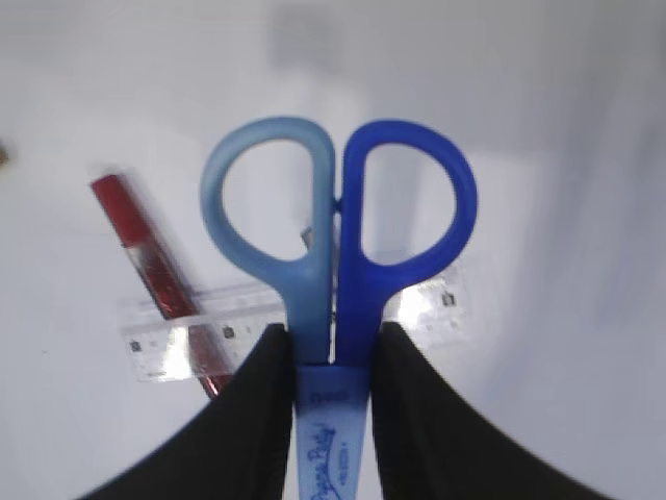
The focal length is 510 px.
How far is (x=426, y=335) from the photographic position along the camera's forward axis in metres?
0.212

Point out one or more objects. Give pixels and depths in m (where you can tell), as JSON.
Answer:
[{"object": "red glue pen", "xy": [141, 235], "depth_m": 0.236}, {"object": "clear ruler", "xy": [156, 349]}, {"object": "blue scissors", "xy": [301, 271], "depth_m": 0.106}]

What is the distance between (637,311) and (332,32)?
16.4 cm

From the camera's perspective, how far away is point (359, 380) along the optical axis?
0.379ft

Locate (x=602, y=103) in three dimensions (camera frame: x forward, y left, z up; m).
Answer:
(0.188, -0.097, 0.046)

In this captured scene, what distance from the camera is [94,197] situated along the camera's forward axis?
0.246m

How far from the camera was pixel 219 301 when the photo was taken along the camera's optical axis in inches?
9.72

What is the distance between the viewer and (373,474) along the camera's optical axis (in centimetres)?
25.5

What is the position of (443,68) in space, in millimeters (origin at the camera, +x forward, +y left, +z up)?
(196, -42, 62)

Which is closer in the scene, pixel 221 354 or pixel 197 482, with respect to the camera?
pixel 197 482

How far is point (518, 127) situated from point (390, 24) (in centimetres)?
6.3

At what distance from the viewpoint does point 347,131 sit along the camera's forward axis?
0.692 feet

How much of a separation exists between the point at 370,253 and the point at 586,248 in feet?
0.282

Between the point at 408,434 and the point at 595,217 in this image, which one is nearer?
the point at 408,434

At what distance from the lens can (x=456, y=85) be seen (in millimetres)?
197

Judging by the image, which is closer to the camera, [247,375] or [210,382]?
[247,375]

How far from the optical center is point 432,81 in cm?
19.8
